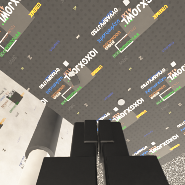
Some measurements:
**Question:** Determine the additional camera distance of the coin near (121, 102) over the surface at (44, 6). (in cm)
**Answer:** 10.9 centimeters

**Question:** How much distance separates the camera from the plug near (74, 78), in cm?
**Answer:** 39.9 centimeters

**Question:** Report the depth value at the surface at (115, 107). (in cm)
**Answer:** 45.1 centimeters

